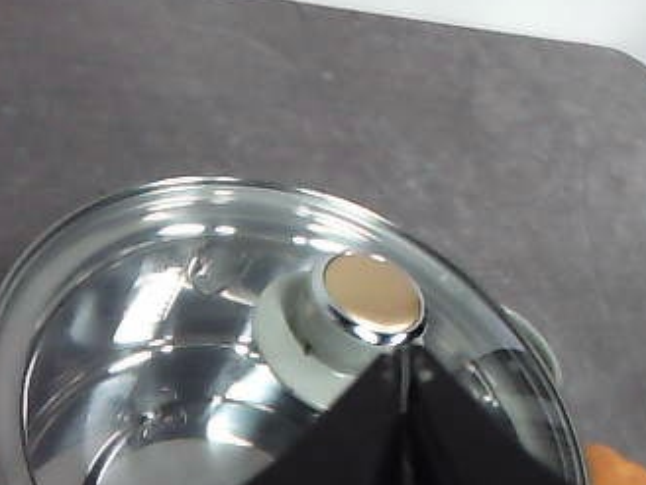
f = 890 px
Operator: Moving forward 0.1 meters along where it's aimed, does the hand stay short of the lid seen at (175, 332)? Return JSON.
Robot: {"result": true}
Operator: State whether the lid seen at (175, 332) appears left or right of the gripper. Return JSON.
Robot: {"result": "left"}
